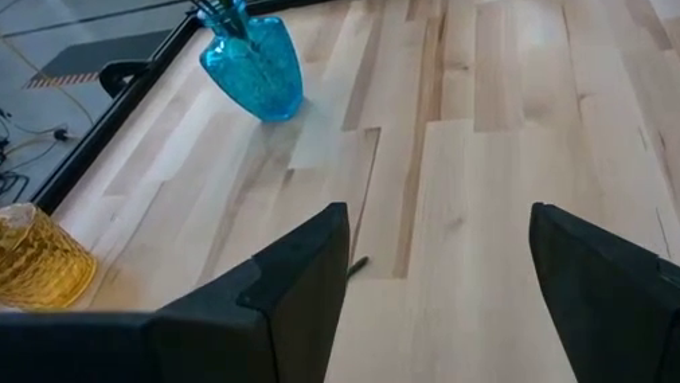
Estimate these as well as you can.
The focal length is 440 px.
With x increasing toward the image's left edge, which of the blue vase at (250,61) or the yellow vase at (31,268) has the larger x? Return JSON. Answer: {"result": "the yellow vase"}
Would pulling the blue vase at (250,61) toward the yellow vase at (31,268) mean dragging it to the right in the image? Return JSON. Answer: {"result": "no"}
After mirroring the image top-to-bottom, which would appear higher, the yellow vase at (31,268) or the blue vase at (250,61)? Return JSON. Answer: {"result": "the yellow vase"}
